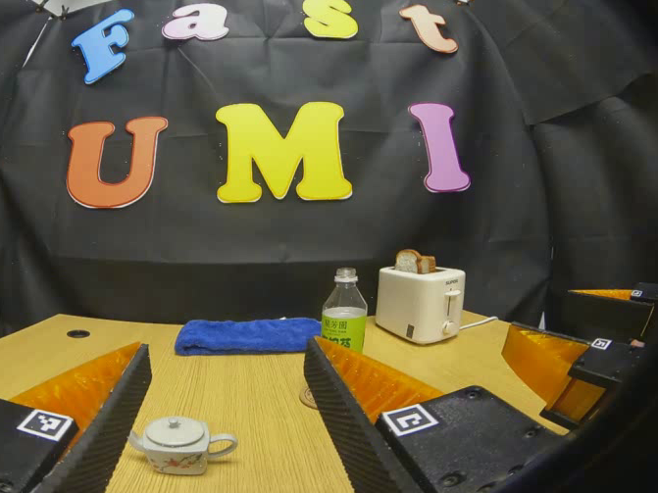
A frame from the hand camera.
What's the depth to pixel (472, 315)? 0.720 metres or so.
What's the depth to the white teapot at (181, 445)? 0.186 metres or so.
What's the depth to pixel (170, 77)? 0.673 metres or so.
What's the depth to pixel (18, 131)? 0.501 metres or so.
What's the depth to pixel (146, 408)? 0.305 metres or so.
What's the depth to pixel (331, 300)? 0.376 metres or so.
